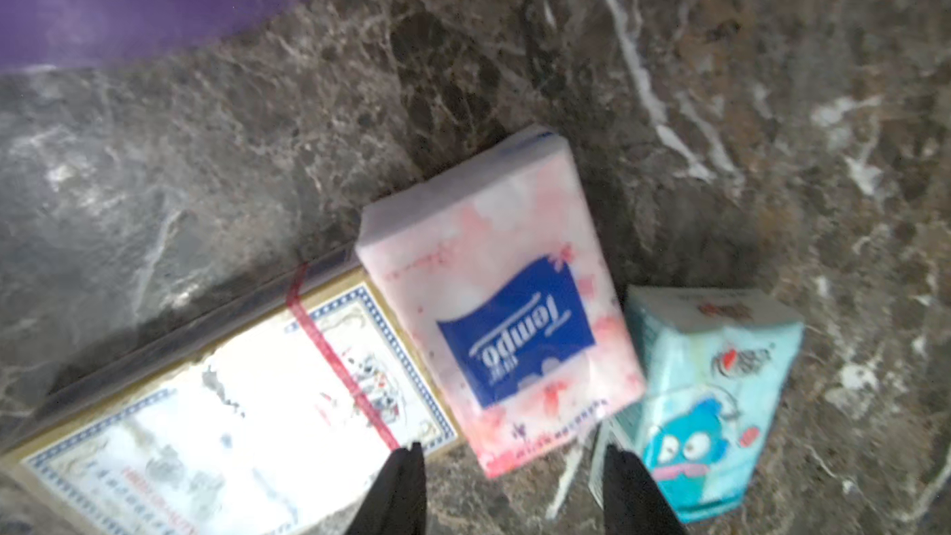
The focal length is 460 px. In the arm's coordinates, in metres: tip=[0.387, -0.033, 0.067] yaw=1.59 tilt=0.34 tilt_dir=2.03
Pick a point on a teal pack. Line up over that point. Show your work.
Teal pack: pixel (716, 342)
Where the gripper would land: (497, 396)
Offset right in the picture ≈ 0.064 m
Offset up in the picture ≈ 0.004 m
Picture right, in the arm's axes = (cos(yaw), sin(yaw)) = (cos(1.59), sin(1.59)) = (-0.019, 1.000)
Picture up, in the arm's axes = (-sin(yaw), cos(yaw)) = (-1.000, -0.019)
Move = offset right × picture right + offset up × picture up = 0.064 × (-0.019, 1.000) + 0.004 × (-1.000, -0.019) = (-0.005, 0.064) m
New position = tip + move = (0.387, -0.033) + (-0.005, 0.064) = (0.382, 0.031) m
Distance to move = √((-0.005)² + 0.064²) = 0.064 m
Already lined up (within 0.02 m)? 0.064 ≥ 0.02, so no
